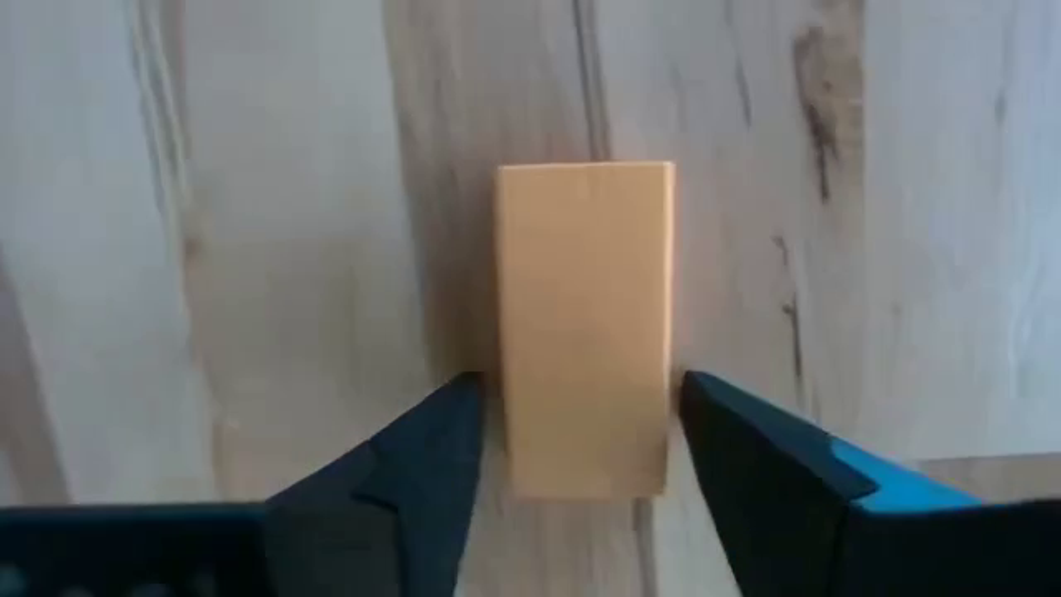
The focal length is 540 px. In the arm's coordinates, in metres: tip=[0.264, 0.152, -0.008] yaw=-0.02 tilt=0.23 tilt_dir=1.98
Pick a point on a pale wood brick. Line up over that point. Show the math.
Pale wood brick: at (584, 315)
Going straight down, the gripper lands at: (592, 393)
Offset right in the image: about -0.002 m
Offset up in the image: about 0.018 m
Image right, in the arm's axes = (cos(yaw), sin(yaw)) = (cos(-0.02), sin(-0.02)) = (1.000, -0.020)
Image up, in the arm's axes = (-sin(yaw), cos(yaw)) = (0.020, 1.000)
Move = offset right * image right + offset up * image up = -0.002 * (1.000, -0.020) + 0.018 * (0.020, 1.000) = (-0.002, 0.018) m
Target = tip + move = (0.264, 0.152) + (-0.002, 0.018) = (0.262, 0.170) m
Distance to move = sqrt((-0.002)^2 + 0.018^2) = 0.018 m
Lined up to begin with (within 0.02 m)? 0.018 < 0.02, so yes
